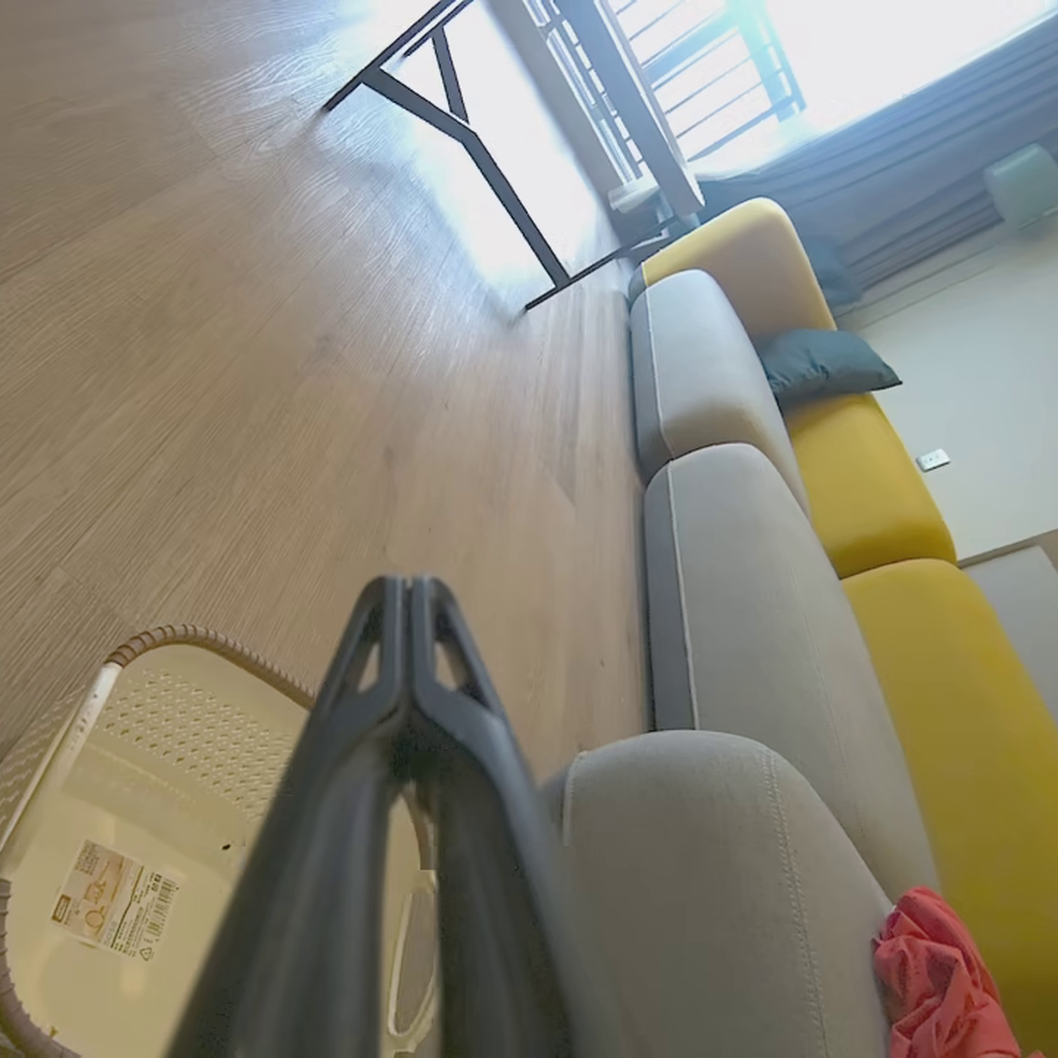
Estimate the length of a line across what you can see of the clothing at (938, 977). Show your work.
Physical size: about 8.8 cm
Edge pixels: (880, 988), (986, 969)
Size in pixels = sqrt((986 - 880)^2 + (988 - 969)^2) = 108 px
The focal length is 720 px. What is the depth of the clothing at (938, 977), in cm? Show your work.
Distance from the camera = focal length * physical size / size in pixels = 720 * 8.8 / 108 = 58.7 cm
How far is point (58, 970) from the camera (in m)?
0.436
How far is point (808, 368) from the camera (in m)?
2.512
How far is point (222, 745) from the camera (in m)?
0.513
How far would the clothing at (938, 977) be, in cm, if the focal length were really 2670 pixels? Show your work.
Distance from the camera = focal length * physical size / size in pixels = 2670 * 8.8 / 108 = 217.6 cm
